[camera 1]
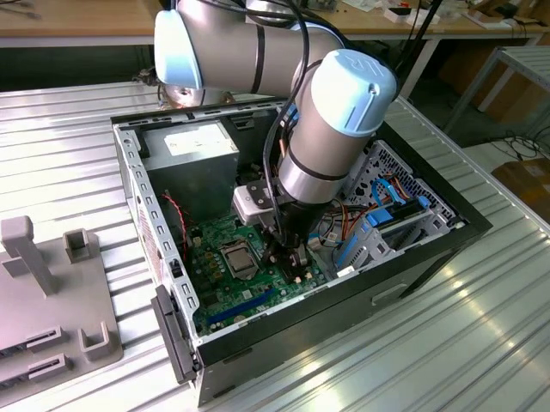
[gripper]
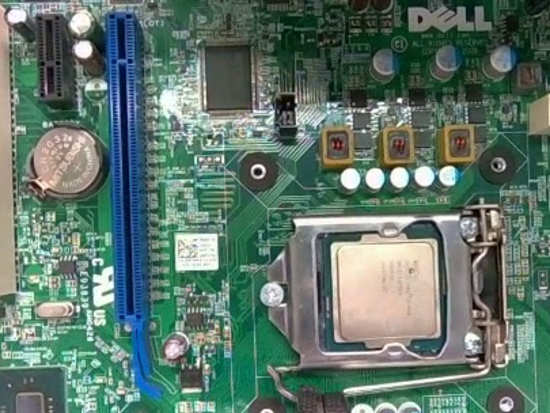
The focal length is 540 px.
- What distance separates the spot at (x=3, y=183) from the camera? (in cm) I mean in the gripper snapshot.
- 16.1 centimetres
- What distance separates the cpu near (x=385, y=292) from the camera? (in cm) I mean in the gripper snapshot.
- 15.9 centimetres
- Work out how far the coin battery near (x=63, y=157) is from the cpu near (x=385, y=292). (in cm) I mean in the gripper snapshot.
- 10.3 centimetres
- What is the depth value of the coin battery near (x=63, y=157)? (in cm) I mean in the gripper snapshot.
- 16.2 centimetres
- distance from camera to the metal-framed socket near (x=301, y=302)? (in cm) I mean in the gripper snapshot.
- 16.2 centimetres
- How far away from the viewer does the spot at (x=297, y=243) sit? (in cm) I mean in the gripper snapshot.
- 16.3 centimetres
